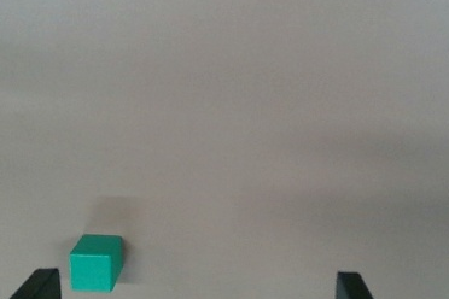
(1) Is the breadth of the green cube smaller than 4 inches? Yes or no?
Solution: yes
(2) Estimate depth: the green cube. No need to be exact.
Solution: ~21 inches
